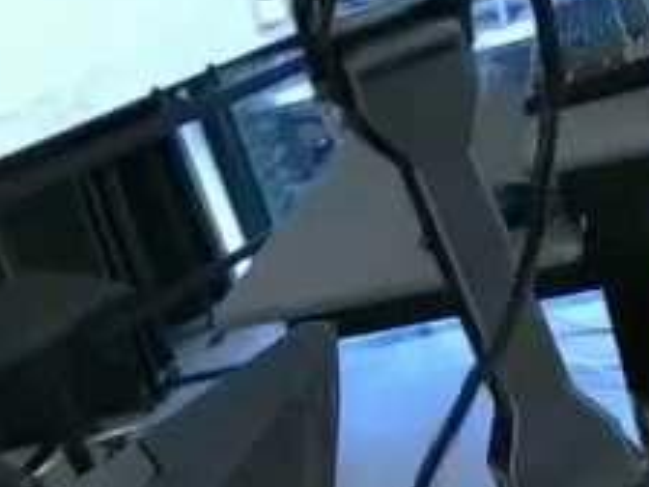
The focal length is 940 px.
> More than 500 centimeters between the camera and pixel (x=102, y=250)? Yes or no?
No
